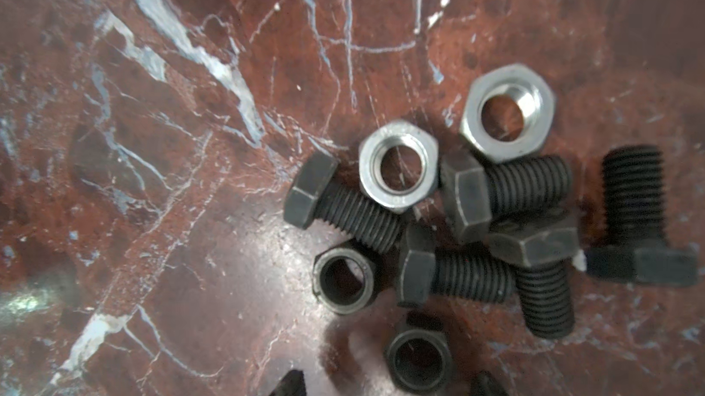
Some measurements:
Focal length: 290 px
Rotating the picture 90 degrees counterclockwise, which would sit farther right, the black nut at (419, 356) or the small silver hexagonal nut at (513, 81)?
the black nut
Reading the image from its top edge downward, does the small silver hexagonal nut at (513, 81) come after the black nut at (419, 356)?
no
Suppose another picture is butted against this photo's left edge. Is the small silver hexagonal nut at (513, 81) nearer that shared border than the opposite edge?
no
